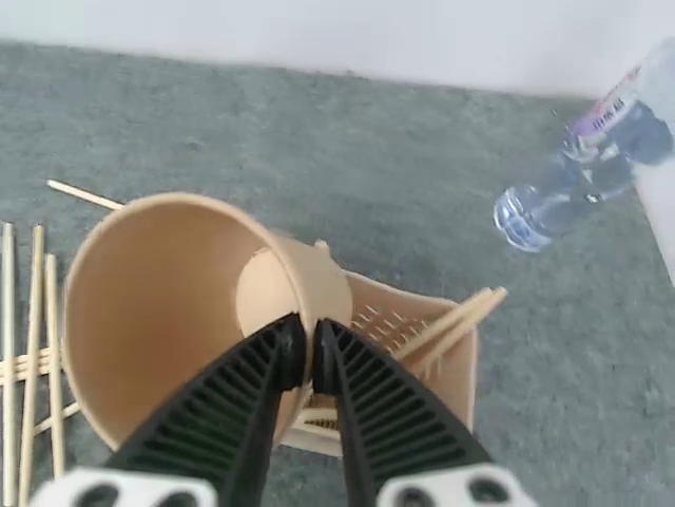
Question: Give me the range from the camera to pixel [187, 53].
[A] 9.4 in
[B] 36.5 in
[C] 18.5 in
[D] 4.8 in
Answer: [C]

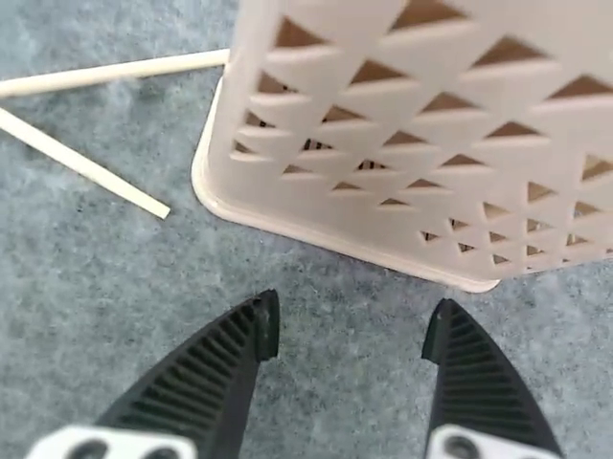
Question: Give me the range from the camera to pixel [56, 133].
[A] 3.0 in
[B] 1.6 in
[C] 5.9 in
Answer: [C]

